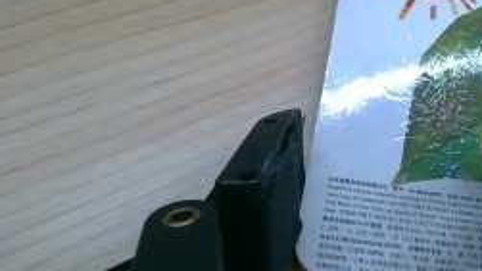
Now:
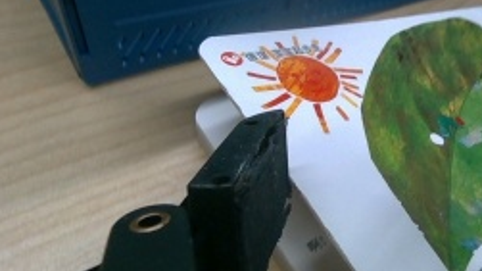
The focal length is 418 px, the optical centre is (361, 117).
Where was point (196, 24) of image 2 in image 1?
out of view
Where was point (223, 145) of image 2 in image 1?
on the gripper
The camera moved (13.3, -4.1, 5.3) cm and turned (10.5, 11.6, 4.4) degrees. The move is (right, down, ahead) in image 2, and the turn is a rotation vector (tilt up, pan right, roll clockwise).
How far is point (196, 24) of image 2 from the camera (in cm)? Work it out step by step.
Same point in image 1: out of view, so can't triangulate
Depth ≈ 16.7 cm
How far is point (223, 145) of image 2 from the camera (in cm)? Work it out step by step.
Same point in image 1: it moves with the camera, so can't triangulate
Depth ≈ 8.1 cm
